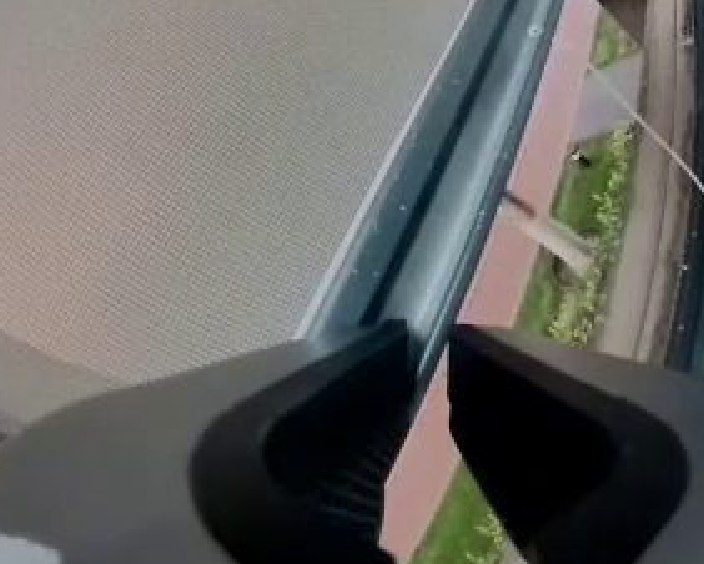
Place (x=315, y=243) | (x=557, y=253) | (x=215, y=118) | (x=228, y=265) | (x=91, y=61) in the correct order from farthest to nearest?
(x=557, y=253), (x=315, y=243), (x=228, y=265), (x=215, y=118), (x=91, y=61)

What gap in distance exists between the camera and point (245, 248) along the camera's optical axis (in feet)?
1.30

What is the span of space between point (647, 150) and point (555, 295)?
154.15 inches

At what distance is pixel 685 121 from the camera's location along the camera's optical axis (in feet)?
0.82

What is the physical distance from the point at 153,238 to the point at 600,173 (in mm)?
5008

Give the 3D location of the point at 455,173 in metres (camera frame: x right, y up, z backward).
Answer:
(0.035, 0.036, -0.123)

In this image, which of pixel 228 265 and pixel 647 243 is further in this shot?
pixel 228 265

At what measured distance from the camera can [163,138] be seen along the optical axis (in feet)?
1.04

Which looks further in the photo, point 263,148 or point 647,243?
point 263,148

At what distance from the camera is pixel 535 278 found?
427.2 centimetres

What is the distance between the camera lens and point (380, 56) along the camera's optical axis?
16.39 inches

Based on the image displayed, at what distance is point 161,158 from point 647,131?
49.1cm

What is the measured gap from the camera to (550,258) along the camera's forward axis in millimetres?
4345

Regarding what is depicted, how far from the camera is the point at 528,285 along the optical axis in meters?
4.22

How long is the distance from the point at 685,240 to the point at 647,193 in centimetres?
9.7

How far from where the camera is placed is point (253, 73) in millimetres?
341

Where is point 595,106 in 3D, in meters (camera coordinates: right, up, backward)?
(3.426, 2.299, -4.172)

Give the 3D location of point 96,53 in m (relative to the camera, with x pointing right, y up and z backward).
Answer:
(-0.229, 0.171, -0.259)

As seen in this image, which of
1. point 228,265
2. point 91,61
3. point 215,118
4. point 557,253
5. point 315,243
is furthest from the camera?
point 557,253

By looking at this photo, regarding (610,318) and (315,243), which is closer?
(610,318)

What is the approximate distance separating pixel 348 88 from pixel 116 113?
0.25m

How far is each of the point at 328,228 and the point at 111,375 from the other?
0.27 metres

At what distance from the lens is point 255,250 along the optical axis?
1.323 feet
